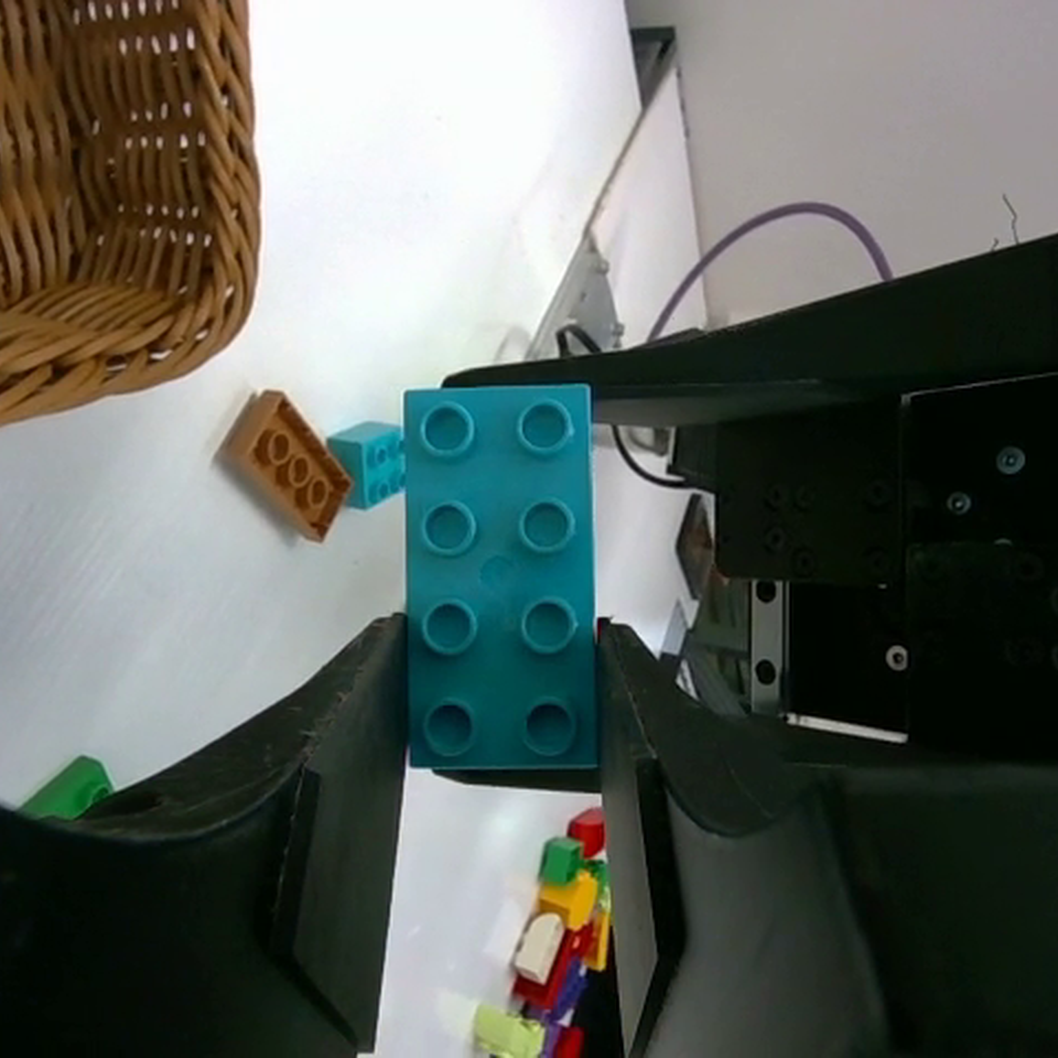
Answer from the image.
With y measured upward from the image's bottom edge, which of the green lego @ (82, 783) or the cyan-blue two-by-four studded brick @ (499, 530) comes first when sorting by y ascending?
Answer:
the green lego
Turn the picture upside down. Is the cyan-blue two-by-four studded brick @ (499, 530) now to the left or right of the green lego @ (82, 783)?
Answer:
left
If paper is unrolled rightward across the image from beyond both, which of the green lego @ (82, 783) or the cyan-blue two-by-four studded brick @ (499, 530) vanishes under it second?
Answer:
the cyan-blue two-by-four studded brick
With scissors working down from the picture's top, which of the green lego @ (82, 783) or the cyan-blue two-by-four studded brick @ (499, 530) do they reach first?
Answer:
the cyan-blue two-by-four studded brick
